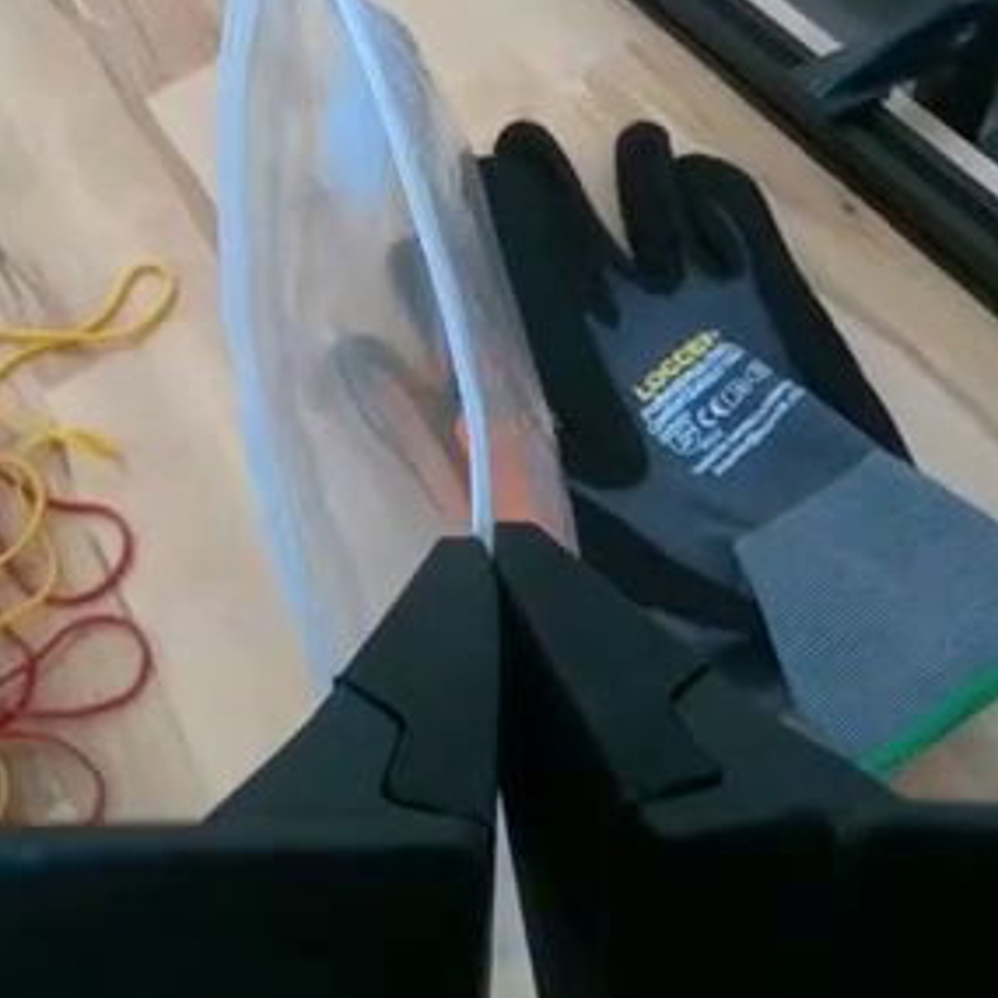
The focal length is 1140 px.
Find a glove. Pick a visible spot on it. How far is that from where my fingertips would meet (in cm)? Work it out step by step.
Where the fingertips would meet: at (489, 586), depth: about 10.9 cm
Glove: at (849, 586), depth: about 29.4 cm
Ahead = object depth - fingertip depth = 29.4 - 10.9 = 18.5 cm
Right of the fingertips: about 11.2 cm
Down from the fingertips: about 3.2 cm
Distance = sqrt(ahead^2 + right^2 + down^2) = sqrt(18.5^2 + 11.2^2 + 3.2^2) = 21.9 cm
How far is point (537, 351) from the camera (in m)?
0.354
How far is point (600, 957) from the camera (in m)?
0.070
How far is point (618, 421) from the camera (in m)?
0.342
